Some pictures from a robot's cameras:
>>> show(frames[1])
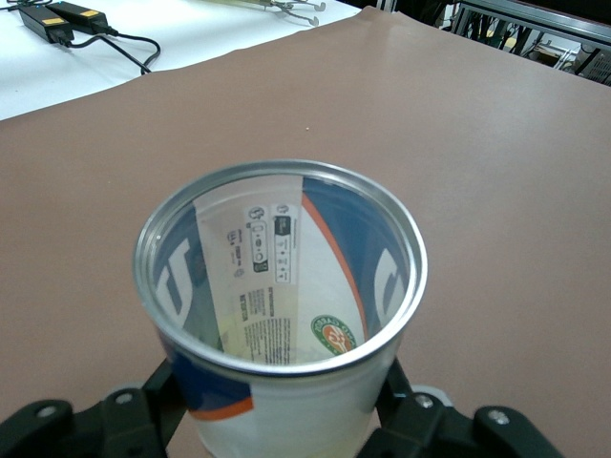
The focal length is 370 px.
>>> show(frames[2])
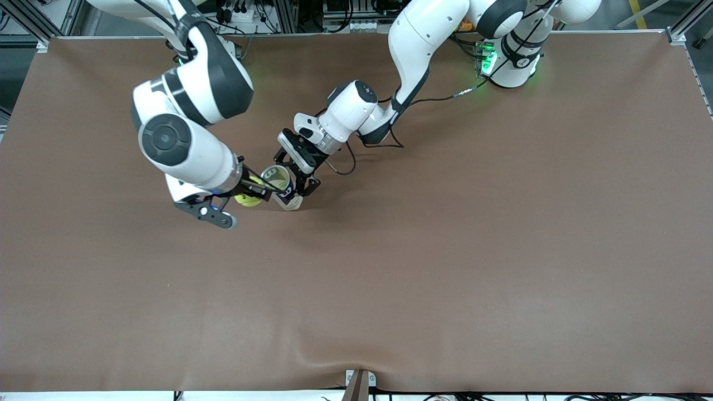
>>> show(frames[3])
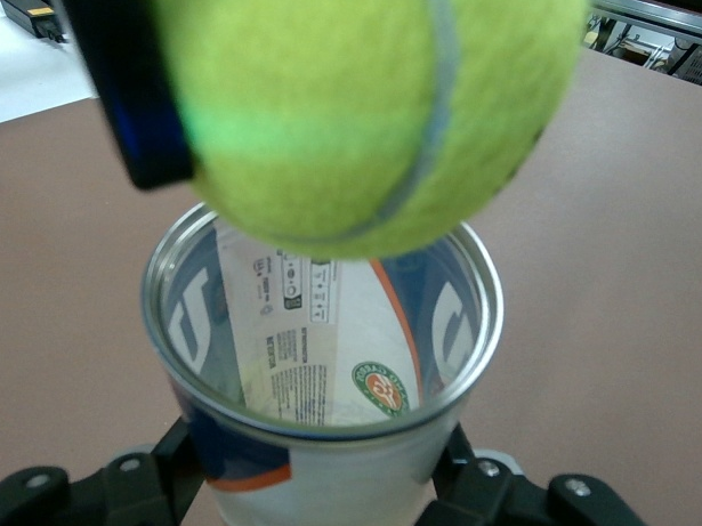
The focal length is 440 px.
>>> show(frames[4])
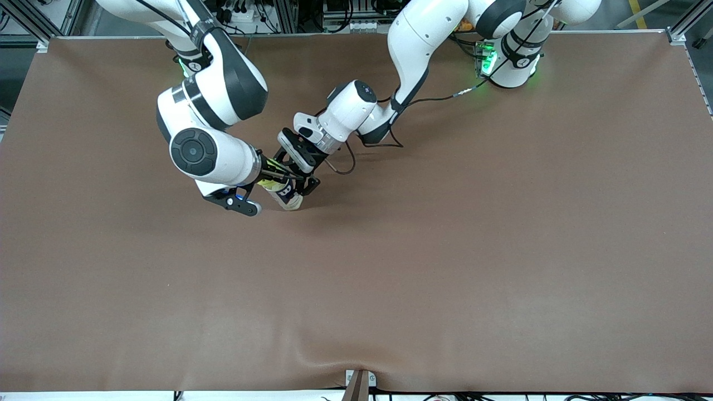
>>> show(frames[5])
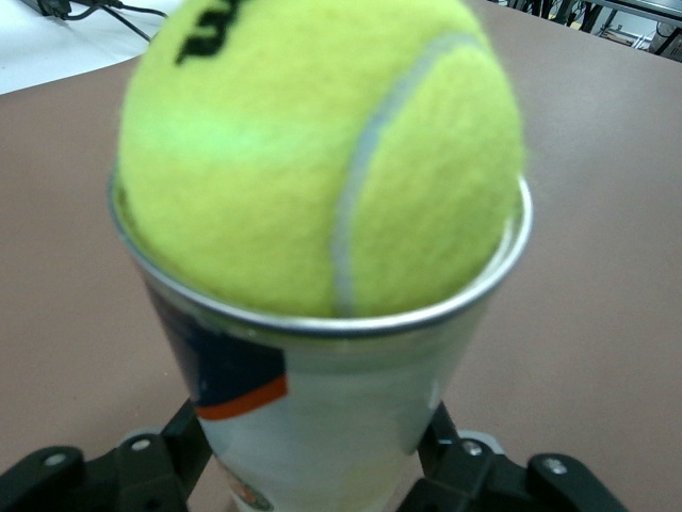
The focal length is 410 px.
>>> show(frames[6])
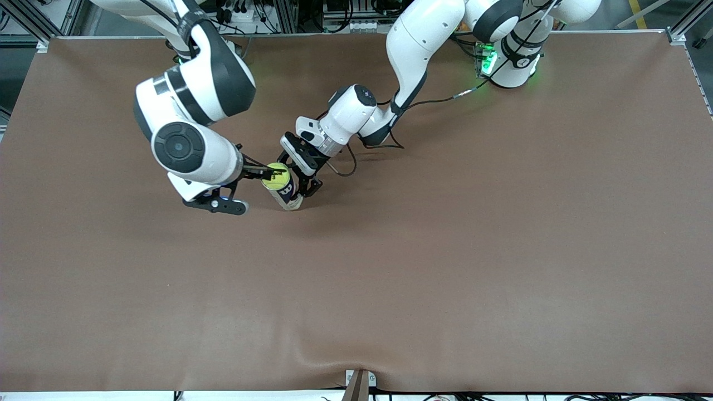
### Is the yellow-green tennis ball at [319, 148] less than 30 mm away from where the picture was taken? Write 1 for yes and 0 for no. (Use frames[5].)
0

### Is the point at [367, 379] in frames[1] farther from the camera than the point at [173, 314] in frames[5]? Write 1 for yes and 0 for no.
1

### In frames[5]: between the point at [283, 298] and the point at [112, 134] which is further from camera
The point at [112, 134].

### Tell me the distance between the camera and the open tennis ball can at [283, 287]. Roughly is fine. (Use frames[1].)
156 mm.

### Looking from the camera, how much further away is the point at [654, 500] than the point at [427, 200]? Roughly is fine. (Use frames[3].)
199 mm.

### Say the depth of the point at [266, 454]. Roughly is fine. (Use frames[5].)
95 mm.

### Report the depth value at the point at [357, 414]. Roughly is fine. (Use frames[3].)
188 mm.

